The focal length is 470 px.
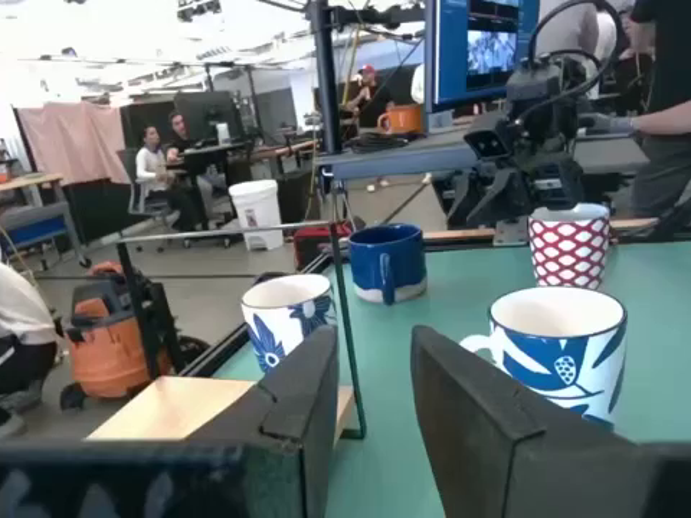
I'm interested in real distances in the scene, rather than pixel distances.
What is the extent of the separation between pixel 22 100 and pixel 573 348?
5842mm

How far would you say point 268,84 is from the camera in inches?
192.54

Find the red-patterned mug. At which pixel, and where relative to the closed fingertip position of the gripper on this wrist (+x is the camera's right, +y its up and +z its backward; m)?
(570,246), offset (0.238, 0.033, -0.404)

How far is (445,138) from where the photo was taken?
129.4 cm

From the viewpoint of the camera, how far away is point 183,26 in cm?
485.1

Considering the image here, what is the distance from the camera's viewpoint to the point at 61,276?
3932 millimetres

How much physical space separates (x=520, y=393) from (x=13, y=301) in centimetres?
229.1

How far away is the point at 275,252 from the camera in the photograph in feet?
13.46

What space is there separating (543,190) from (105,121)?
451.7 cm

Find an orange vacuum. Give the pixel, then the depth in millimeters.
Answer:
[114,338], 1970 millimeters

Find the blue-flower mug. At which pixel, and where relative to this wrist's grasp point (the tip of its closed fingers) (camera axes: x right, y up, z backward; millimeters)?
(559, 346), offset (120, -32, -169)

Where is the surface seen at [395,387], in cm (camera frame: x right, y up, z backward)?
(4.6, -12.0, -43.4)

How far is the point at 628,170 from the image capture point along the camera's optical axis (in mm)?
1047

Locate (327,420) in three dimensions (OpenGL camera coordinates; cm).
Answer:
(-0.3, -2.9, -8.4)

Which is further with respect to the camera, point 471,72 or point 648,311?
point 471,72

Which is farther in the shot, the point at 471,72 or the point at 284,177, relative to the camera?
the point at 284,177

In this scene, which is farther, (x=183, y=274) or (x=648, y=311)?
(x=183, y=274)

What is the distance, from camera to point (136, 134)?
4303 mm

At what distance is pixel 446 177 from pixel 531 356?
368 millimetres

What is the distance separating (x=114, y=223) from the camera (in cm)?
425.4
